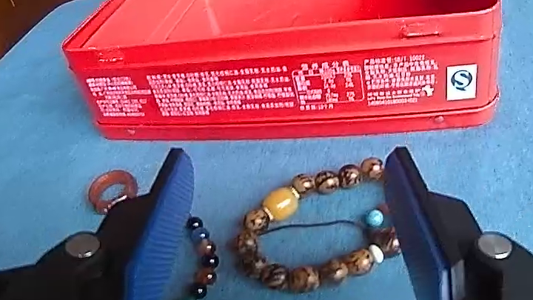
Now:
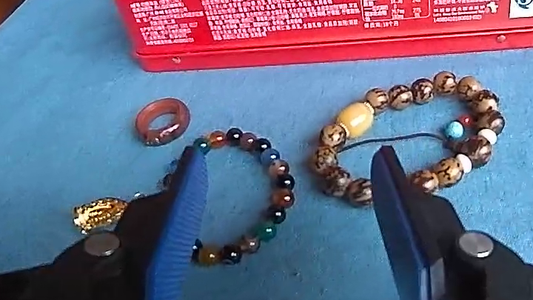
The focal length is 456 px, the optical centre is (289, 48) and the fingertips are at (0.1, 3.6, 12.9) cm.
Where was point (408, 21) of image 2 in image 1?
[342, 105]
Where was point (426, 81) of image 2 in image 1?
[352, 167]
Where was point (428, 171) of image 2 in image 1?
[337, 261]
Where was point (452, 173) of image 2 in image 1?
[361, 264]
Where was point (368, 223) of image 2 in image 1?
out of view
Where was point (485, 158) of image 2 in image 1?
[397, 251]
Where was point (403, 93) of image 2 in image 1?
[329, 179]
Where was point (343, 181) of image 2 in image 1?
[258, 265]
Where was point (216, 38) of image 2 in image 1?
[164, 114]
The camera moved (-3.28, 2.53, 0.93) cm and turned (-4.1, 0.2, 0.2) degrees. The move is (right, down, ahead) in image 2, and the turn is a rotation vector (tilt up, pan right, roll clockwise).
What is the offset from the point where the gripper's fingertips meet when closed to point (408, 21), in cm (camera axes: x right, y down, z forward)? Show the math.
In image 1: (342, 105)
Lens distortion: small
Without the rotation = (342, 105) rotated by (4.1, -0.2, -0.2) degrees = (340, 72)
Disparity in x = 340 − 408 = -68 px
Pixels from centre = 340 − 289 = 51 px
Depth = (focal length × move right − pixels from centre × move ahead) / disparity = (456 × (-3.28) − 51 × 0.93) / (-68) = (-1495.68 − 47.43) / (-68) = -1543.11 / (-68) = 22.7 cm
Right of the camera ≈ 6.1 cm
Down from the camera ≈ -1.4 cm
Offset = (right, down, depth) − fingertips = (6.1, -1.4, 22.7) − (0.1, 3.6, 12.9) = (6.0, -5.0, 9.8) cm
Is that point where the fingertips would close? no
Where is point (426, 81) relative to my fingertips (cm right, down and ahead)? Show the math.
In image 1: (352, 167)
Lens distortion: small
Without the rotation = (352, 167) rotated by (4.1, -0.2, -0.2) degrees = (350, 132)
Disparity in x = 350 − 426 = -76 px
Pixels from centre = 350 − 289 = 61 px
Depth = (focal length × move right − pixels from centre × move ahead) / disparity = (456 × (-3.28) − 61 × 0.93) / (-76) = (-1495.68 − 56.73) / (-76) = -1552.41 / (-76) = 20.4 cm
Right of the camera = (x − centre x) × depth / focal length = (426 − 289) × 20.4 / 456 = 6.1 cm
Down from the camera = (y − centre y) × depth / focal length = (81 − 48) × 20.4 / 456 = 1.5 cm
Offset = (right, down, depth) − fingertips = (6.1, 1.5, 20.4) − (0.1, 3.6, 12.9) = (6.0, -2.1, 7.5) cm
Is that point where the fingertips would close? no
